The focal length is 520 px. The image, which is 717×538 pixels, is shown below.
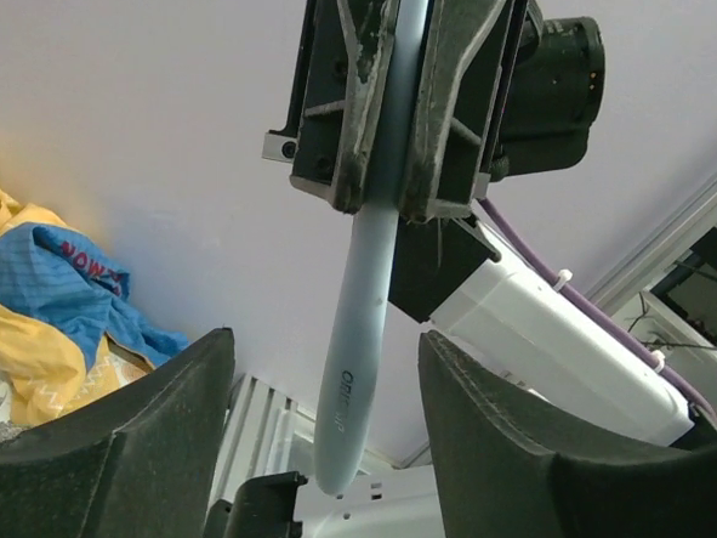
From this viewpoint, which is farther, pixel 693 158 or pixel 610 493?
pixel 693 158

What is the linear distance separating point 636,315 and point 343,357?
2.625 ft

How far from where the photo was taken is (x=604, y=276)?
0.667 metres

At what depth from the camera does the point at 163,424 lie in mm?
87

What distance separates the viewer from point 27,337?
493 millimetres

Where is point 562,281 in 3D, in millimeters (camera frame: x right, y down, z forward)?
(125, 8, 325)

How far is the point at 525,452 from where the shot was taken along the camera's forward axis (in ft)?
0.232

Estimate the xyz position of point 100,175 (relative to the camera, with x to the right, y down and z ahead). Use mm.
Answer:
(-313, -113, 616)

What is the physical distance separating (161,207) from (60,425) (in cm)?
59.8

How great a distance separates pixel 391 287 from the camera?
0.292 meters

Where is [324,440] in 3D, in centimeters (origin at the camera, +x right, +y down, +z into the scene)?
(-1.0, 5.0, 15.1)

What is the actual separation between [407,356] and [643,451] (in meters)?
0.671

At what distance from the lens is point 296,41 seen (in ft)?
1.840

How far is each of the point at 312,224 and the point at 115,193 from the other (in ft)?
0.800

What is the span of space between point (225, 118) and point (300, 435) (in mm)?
425

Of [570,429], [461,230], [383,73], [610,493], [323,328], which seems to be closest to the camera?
[610,493]

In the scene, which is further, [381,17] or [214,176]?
[214,176]

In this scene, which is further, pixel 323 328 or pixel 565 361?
pixel 323 328

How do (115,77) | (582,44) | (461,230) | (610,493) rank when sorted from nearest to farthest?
(610,493) → (582,44) → (461,230) → (115,77)

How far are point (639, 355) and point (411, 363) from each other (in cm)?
41.5

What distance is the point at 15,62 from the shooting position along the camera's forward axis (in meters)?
0.561

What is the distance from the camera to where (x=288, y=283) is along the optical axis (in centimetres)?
68.4

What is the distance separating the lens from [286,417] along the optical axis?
0.723 metres
